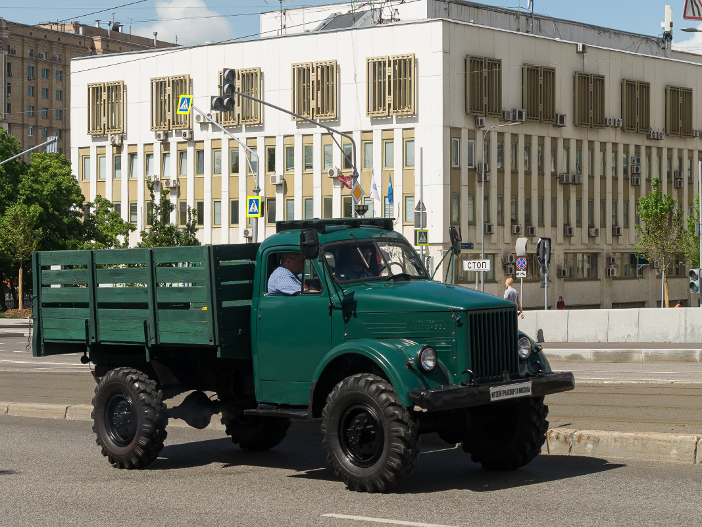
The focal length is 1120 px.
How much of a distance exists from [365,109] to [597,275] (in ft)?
62.1

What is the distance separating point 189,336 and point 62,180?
6359 centimetres

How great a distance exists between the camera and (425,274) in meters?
10.5

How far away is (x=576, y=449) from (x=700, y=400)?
5.56 metres

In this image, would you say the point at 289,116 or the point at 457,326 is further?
the point at 289,116

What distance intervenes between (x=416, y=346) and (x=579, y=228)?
2460 inches

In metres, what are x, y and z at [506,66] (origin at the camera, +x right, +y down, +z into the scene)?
(8.87, -11.22, 64.21)

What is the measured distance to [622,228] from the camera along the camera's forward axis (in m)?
72.8

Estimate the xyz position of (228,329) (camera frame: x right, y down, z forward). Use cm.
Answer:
(-113, 61, 1033)

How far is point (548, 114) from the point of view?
219ft

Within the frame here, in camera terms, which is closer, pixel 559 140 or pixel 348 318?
pixel 348 318

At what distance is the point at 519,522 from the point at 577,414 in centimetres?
667

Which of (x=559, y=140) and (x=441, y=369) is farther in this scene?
(x=559, y=140)

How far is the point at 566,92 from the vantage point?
67.7 m

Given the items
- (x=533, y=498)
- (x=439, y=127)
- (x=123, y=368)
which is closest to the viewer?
(x=533, y=498)

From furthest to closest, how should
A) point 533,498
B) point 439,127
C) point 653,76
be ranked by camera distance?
point 653,76 > point 439,127 > point 533,498

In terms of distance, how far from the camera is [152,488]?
9.60m

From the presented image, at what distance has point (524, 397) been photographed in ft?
31.1

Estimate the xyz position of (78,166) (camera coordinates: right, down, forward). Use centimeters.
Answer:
(-1862, -659, 7634)

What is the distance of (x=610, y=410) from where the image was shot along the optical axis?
48.2 ft

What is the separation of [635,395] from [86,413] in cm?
804

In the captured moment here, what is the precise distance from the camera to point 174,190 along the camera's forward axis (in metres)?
71.6

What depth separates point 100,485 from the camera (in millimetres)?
9756
